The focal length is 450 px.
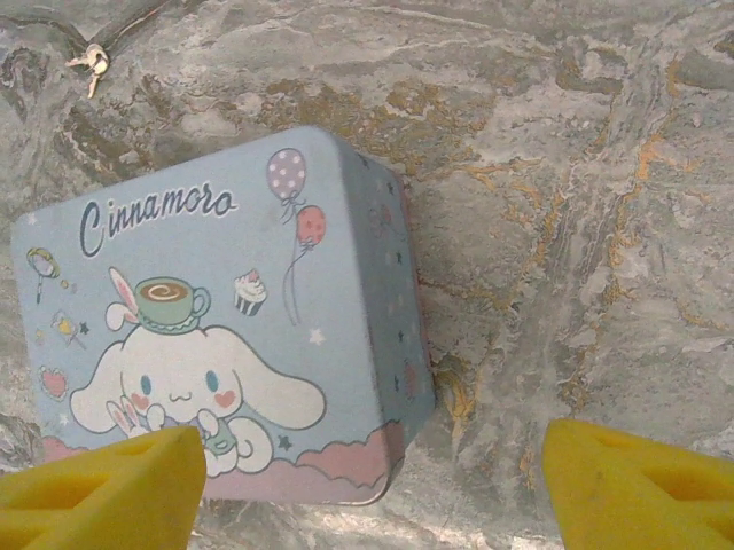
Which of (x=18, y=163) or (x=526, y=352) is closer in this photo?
(x=526, y=352)

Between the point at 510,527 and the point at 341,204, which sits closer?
the point at 341,204

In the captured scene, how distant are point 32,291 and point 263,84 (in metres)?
0.150

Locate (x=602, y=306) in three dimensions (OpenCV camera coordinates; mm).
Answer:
(96, 13, 183)

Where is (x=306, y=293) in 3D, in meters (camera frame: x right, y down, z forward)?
(-0.021, 0.006, 0.150)

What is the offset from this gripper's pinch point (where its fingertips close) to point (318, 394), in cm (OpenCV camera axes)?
(-1.8, 0.5, 5.8)

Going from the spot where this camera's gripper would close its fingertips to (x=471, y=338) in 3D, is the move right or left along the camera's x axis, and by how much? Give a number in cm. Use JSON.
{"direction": "right", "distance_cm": 4.6}

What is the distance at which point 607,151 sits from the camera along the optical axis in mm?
179

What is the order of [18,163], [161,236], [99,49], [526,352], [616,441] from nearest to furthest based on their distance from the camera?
[616,441]
[161,236]
[526,352]
[99,49]
[18,163]

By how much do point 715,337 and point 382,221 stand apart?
13.4 cm

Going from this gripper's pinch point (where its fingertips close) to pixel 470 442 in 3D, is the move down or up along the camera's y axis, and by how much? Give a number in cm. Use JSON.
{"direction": "down", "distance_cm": 4.3}

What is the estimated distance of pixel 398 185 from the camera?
203 mm

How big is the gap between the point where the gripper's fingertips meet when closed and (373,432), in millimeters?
53

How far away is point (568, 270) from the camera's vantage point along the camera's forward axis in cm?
18.7

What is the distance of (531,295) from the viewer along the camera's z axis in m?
0.193

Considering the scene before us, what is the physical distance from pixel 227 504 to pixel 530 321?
206 millimetres

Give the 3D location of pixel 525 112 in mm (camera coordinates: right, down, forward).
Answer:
(67, -69, 190)

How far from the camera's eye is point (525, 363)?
19.6 cm

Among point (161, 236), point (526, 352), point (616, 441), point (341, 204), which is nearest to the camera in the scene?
point (616, 441)

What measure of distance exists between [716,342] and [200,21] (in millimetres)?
294

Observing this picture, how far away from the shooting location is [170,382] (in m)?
0.177

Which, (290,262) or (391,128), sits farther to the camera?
(391,128)

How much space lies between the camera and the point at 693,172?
0.552 feet

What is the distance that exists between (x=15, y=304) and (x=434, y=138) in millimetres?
327

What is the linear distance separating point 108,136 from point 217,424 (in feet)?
0.695

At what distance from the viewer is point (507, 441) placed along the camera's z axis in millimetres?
201

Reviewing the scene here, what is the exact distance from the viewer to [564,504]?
0.280ft
